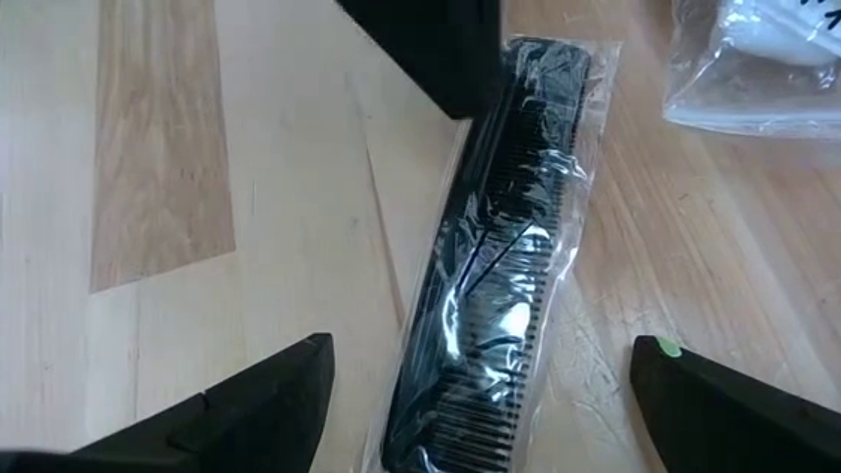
What move in the gripper's own frame would carry the fingertips to the black comb near <476, 322> in centimetres? No need to be exact. Use a full sentence.
Answer: The arm brings its fingertips to the black comb near <476, 322> by translating the gripper 0 cm to the left, 0 cm up and 1 cm forward.
